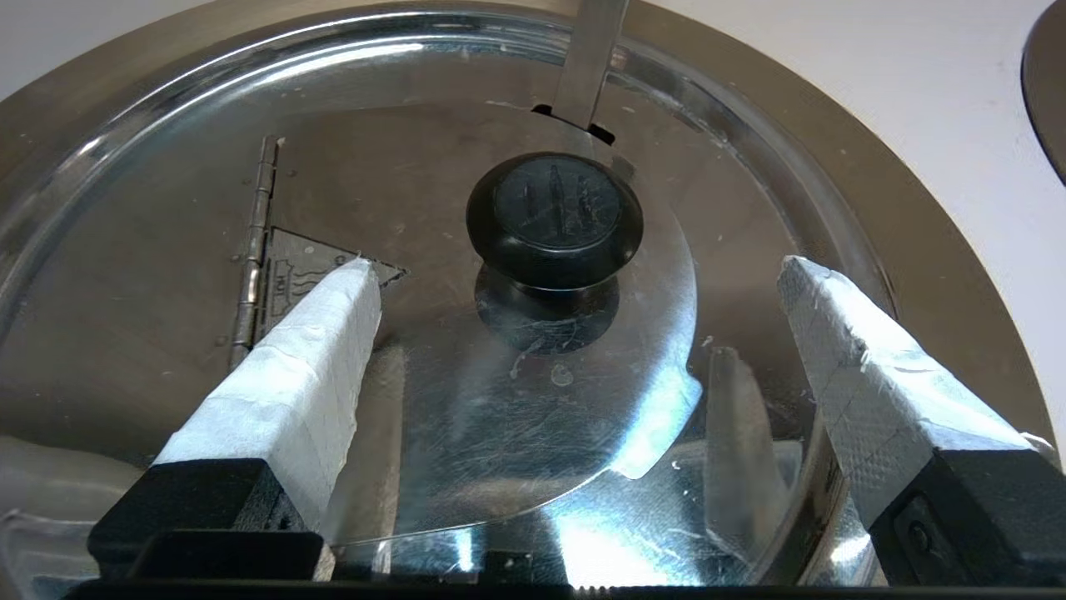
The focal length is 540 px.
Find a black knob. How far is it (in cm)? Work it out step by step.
Pixel: (553, 217)
Edge pixels: (465, 221), (643, 221)
Size in the image = 643 - 465 = 178 px
Actual size: about 4.3 cm
Distance = focal length * actual size / size in the image = 540 * 4.3 / 178 = 13.0 cm
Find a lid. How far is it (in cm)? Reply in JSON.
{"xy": [500, 433], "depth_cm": 12.7}
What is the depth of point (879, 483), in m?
0.087
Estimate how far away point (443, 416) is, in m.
0.128
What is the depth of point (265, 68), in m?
0.191
